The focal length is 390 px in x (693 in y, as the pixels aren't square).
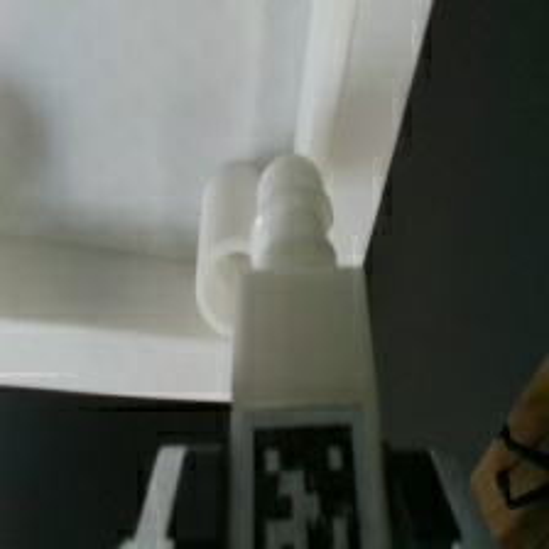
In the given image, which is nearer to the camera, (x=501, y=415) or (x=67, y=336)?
(x=67, y=336)

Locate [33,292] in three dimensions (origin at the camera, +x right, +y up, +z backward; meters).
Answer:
(-0.094, -0.005, -0.149)

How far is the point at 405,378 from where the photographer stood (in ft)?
0.755

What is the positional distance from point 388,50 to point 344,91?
0.014m

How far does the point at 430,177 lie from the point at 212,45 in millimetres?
97

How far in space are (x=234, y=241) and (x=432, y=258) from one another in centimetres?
10.6

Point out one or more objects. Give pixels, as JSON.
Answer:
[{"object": "leg", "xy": [302, 368]}]

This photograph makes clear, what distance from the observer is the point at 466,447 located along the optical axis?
270mm

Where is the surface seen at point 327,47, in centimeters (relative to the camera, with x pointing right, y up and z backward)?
(1.4, 3.7, -11.3)

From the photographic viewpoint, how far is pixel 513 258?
194 millimetres

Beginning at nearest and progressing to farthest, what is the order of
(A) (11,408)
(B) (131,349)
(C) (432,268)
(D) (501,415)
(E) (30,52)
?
(E) (30,52), (B) (131,349), (C) (432,268), (A) (11,408), (D) (501,415)

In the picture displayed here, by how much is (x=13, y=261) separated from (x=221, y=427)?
125 millimetres

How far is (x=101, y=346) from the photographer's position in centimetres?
15.3

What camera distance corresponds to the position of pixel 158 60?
0.136 m

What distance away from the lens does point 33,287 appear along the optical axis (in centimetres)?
15.0

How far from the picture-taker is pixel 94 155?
0.148 metres

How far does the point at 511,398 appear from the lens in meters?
0.248

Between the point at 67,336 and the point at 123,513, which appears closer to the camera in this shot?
the point at 67,336
